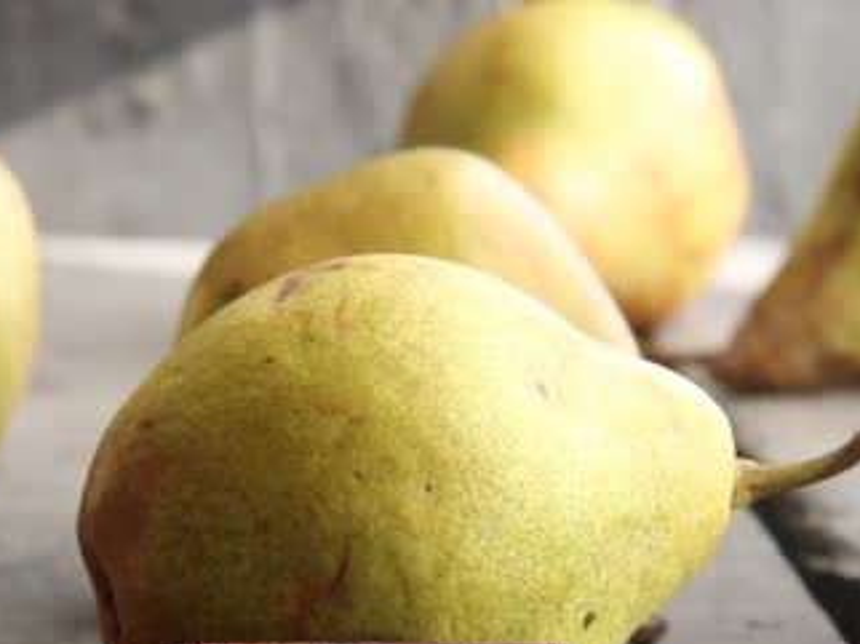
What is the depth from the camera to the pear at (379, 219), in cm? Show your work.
Opposite edges: (181, 316), (634, 336)
Actual size across the view ≈ 7.3 cm
Size in the image = sqrt((634 - 181)^2 + (336 - 316)^2) = 453 px
Focal length ≈ 4370 px
Distance from the camera = focal length * actual size / size in the image = 4370 * 7.3 / 453 = 70.4 cm
